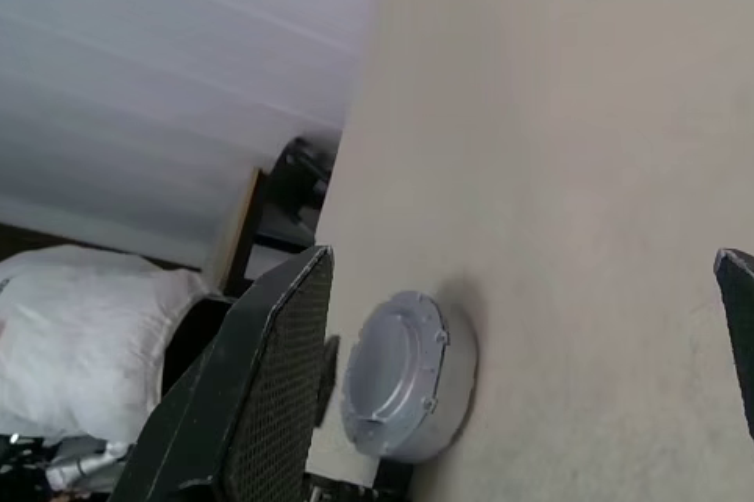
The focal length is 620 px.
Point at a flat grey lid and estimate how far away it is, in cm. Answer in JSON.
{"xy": [398, 374], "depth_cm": 30.6}
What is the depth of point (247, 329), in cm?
7.7
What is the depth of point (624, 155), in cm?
25.8
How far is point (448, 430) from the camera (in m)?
0.298
